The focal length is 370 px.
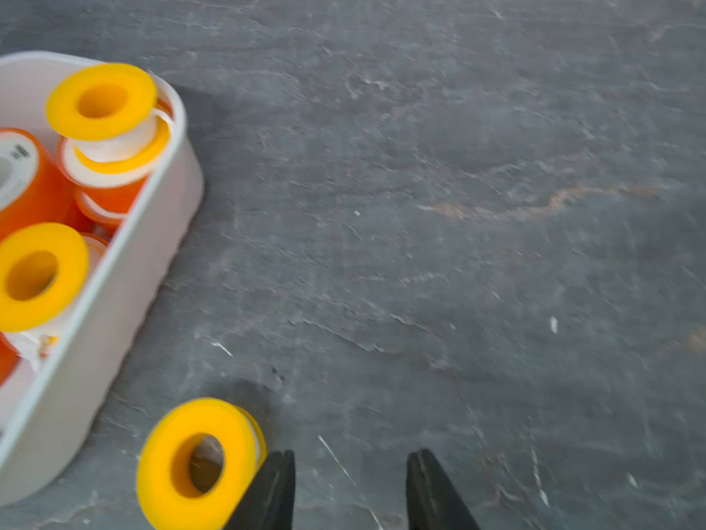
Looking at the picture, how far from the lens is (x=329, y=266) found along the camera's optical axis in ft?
0.817

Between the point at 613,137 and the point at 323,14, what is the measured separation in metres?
0.272

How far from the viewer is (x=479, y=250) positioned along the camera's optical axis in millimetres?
252

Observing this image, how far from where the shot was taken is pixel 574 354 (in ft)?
0.737

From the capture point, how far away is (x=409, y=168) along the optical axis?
0.278m

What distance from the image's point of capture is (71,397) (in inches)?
7.14

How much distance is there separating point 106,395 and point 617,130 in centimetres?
39.8

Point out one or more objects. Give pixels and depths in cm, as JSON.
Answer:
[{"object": "white storage box", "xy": [90, 388], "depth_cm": 19.5}, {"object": "grey table", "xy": [575, 216], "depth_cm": 26.0}]

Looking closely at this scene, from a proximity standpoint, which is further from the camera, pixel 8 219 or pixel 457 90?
pixel 457 90

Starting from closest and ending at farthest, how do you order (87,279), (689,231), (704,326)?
(87,279) → (704,326) → (689,231)

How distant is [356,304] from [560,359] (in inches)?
4.97

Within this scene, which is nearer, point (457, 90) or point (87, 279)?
point (87, 279)

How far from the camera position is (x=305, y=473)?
0.203m

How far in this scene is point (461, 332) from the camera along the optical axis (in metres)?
0.231

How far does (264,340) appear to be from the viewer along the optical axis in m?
0.231

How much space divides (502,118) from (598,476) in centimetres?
23.5

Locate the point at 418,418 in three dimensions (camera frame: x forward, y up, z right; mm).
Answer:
(212, -81, 37)

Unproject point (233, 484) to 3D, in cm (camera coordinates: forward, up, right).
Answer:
(17.9, -9.9, -5.8)
